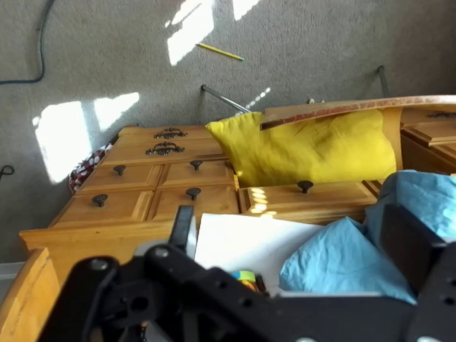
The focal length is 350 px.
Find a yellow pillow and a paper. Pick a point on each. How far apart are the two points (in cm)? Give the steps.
Yellow pillow: pixel (320, 150), depth ≈ 78.6 cm
Paper: pixel (244, 242), depth ≈ 59.8 cm
Difference in the image plane ≈ 25.1 cm
Depth difference = 78.6 - 59.8 = 18.8 cm
Total distance = √(difference in the image plane² + depth difference²) = √(25.1² + 18.8²) = 31.4 cm
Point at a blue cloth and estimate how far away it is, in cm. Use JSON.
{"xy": [339, 264], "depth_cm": 52.1}
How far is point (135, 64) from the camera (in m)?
1.223
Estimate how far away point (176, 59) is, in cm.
122.6
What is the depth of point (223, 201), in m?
0.679
